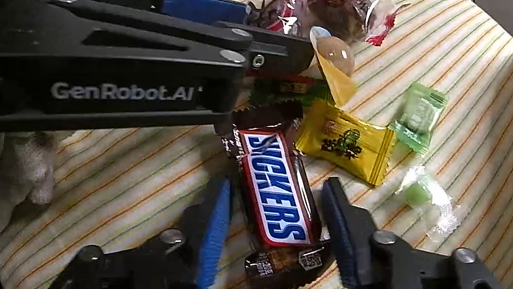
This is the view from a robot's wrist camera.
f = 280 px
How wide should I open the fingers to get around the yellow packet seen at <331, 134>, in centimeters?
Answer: around 2.3cm
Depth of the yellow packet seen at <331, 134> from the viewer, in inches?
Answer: around 5.0in
